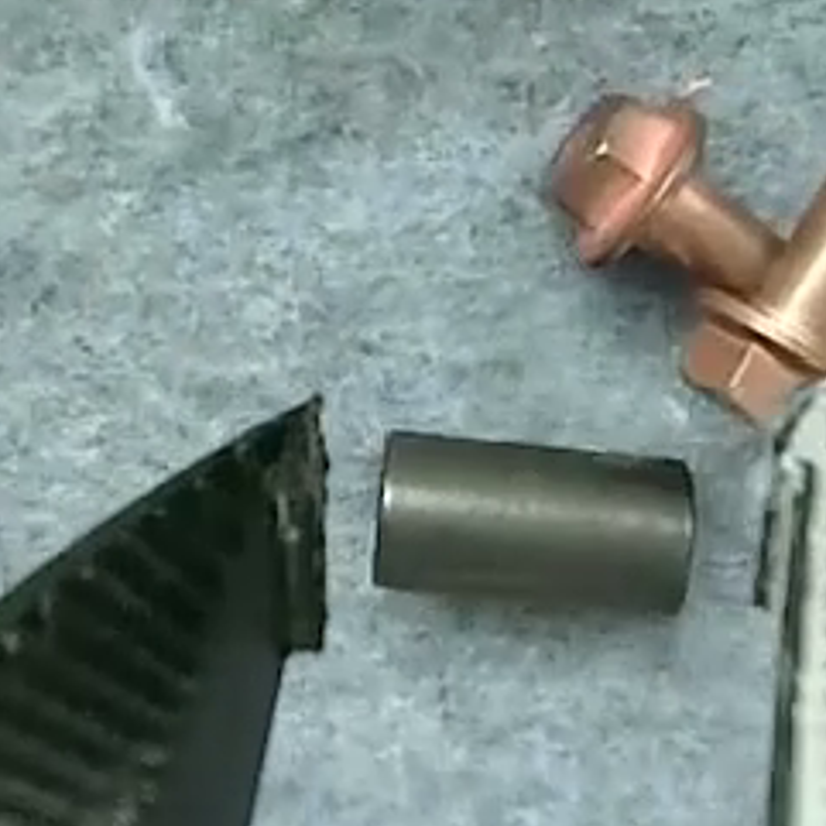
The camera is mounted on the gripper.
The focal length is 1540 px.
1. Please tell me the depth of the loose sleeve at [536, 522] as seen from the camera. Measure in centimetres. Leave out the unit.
16.7
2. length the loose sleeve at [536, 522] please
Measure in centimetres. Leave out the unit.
3.4
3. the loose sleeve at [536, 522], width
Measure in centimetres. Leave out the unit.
1.7
